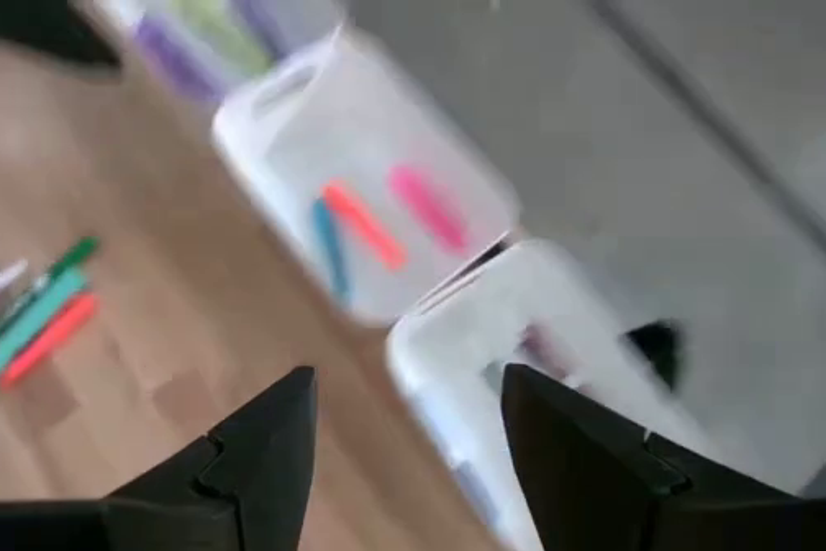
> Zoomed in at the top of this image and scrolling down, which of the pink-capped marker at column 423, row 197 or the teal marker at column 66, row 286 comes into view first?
The pink-capped marker
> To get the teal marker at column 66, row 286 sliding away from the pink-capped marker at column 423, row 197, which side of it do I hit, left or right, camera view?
Right
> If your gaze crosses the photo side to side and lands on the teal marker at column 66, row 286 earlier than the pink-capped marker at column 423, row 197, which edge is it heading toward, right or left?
Right
